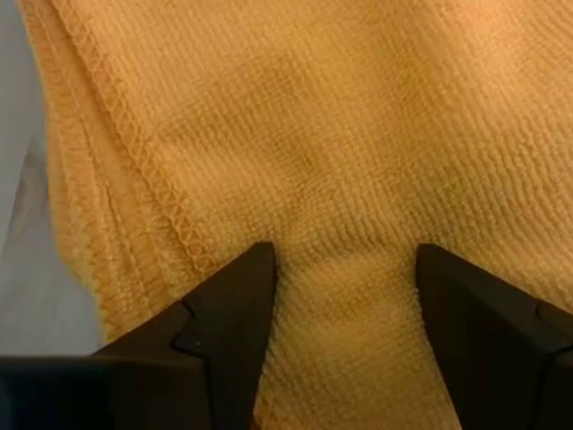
distance, fingertips to the orange towel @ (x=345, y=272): 1 cm
